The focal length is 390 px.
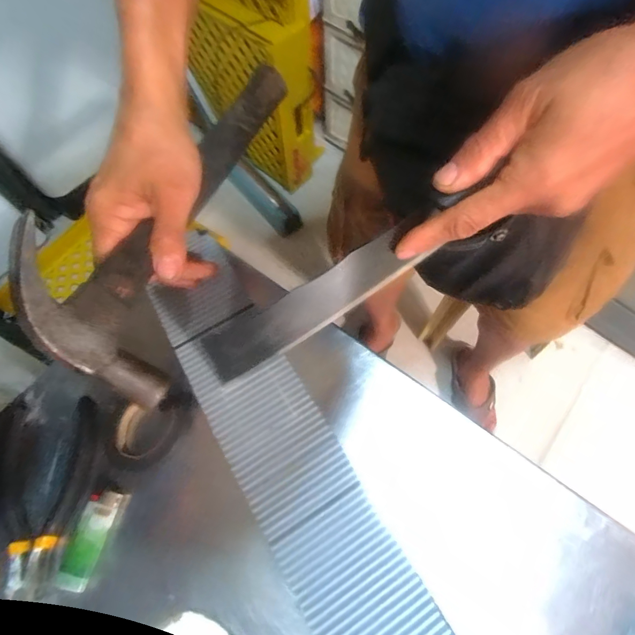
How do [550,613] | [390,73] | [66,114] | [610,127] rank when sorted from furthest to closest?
[66,114] → [390,73] → [550,613] → [610,127]

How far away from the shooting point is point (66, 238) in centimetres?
120.0

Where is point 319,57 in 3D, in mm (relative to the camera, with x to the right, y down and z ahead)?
(6, -774, 1157)

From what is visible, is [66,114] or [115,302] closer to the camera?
[115,302]

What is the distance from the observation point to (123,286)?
0.829ft

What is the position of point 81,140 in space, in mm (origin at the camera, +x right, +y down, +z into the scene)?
(-713, -534, 1172)

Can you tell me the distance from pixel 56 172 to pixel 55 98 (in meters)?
0.20

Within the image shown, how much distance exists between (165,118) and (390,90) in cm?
20.9

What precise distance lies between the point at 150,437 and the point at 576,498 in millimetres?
303

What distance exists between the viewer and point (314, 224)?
4.284 feet

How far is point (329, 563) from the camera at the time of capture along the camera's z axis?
0.797 feet

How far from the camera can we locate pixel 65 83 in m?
1.08

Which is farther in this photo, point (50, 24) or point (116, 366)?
point (50, 24)

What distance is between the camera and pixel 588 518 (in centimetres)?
25.7

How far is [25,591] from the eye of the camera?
244 mm

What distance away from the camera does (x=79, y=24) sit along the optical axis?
3.461 feet

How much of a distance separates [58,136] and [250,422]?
1241mm

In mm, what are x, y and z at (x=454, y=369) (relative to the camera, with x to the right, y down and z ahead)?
(361, 137, 1027)

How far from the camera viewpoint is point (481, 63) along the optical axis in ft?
0.96

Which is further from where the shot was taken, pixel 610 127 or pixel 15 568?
pixel 15 568

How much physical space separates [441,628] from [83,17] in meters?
1.47

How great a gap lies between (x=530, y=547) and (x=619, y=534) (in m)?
0.06

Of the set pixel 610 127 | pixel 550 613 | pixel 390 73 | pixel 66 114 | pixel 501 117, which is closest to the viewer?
pixel 610 127
